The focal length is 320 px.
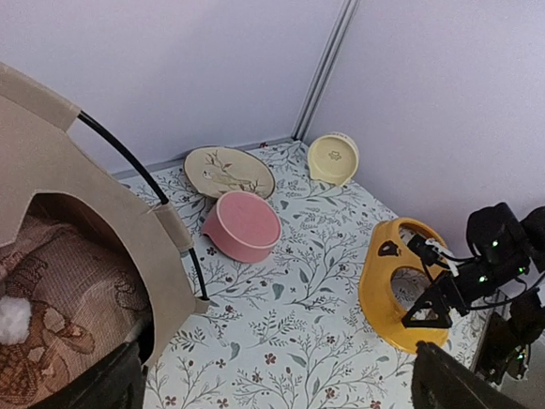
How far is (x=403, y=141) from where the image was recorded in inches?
30.33

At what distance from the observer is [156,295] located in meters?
0.30

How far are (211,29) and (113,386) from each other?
23.89 inches

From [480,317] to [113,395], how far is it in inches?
29.14

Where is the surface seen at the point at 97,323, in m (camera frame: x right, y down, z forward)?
(-0.172, 0.116, 0.266)

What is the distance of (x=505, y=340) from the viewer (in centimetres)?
48.1

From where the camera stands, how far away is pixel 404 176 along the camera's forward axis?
794mm

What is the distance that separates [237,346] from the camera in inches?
15.69

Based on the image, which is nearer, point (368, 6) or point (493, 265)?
point (493, 265)

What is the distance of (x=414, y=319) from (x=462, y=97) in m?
0.52

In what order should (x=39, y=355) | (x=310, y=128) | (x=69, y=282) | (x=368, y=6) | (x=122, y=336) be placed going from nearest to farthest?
(x=39, y=355)
(x=69, y=282)
(x=122, y=336)
(x=368, y=6)
(x=310, y=128)

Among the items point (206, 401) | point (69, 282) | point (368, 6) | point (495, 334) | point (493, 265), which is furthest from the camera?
point (368, 6)

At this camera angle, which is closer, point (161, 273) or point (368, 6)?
point (161, 273)

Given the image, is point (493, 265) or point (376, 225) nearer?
point (493, 265)

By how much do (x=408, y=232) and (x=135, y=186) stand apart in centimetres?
62.4

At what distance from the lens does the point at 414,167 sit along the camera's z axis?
76.8 cm

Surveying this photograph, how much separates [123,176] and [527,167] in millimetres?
867

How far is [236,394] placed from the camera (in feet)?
1.13

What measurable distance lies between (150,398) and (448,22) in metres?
0.90

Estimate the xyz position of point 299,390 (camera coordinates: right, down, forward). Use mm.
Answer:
(35, 244, 371)

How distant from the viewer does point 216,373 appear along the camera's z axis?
35.9 cm

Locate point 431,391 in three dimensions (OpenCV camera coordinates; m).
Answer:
(0.048, 0.057, 0.077)

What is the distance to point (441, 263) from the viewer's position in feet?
1.43
